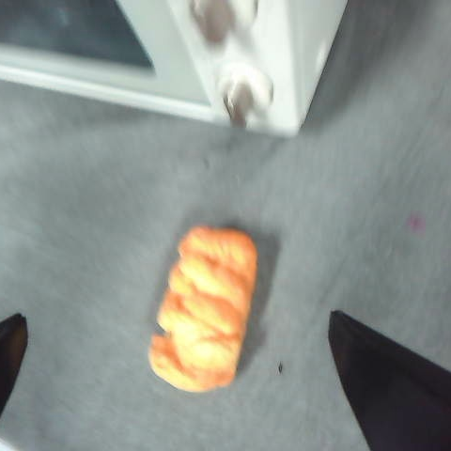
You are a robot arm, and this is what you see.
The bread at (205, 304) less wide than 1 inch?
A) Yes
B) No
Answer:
B
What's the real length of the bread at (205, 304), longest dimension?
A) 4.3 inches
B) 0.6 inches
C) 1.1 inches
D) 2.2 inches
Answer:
A
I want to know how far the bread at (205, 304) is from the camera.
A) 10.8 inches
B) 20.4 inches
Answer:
A
